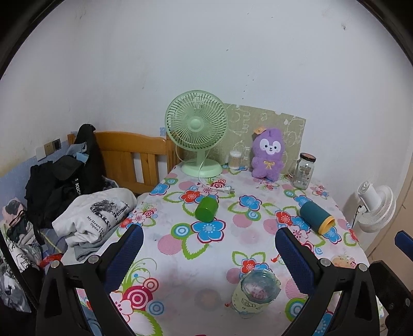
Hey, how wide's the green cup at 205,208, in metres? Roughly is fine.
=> 0.05 metres
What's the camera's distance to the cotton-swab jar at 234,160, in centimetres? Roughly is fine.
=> 70 centimetres
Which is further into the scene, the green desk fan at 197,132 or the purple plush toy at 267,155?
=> The purple plush toy
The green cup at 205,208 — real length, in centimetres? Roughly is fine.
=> 7 centimetres
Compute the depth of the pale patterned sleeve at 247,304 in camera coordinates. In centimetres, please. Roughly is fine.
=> 17 centimetres
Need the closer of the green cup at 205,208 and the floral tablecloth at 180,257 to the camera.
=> The floral tablecloth
